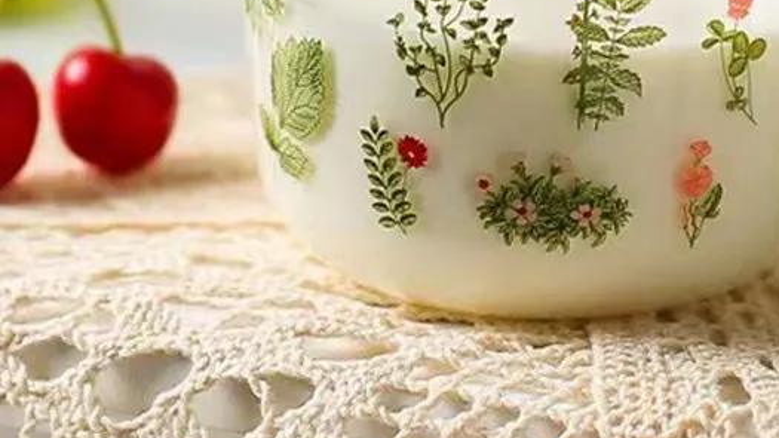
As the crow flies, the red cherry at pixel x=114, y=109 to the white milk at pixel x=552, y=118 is 3.8 inches.
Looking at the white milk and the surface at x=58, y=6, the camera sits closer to the white milk.
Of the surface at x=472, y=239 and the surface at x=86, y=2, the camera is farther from the surface at x=86, y=2.
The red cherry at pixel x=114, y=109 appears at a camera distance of 21.6 inches.
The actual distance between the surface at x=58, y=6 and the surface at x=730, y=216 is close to 7.3 inches.
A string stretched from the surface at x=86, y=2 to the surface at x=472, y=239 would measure 6.9 inches.
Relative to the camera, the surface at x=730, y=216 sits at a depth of 19.3 inches.
